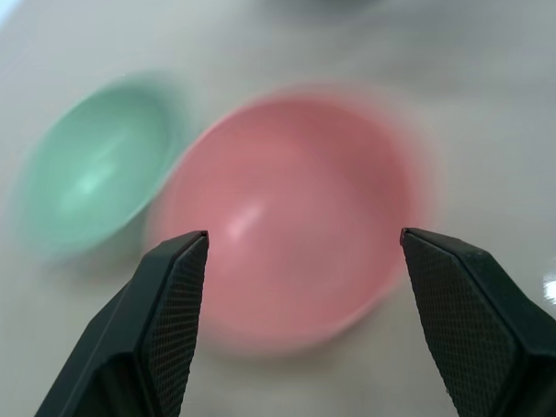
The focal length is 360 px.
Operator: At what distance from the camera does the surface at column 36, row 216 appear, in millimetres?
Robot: 268
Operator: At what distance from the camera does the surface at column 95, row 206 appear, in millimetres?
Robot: 293
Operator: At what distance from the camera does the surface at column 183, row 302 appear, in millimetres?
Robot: 77
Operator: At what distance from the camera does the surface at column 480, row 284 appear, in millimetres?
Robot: 69
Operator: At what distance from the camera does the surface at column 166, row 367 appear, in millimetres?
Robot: 67
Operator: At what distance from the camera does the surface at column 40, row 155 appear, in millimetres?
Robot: 288
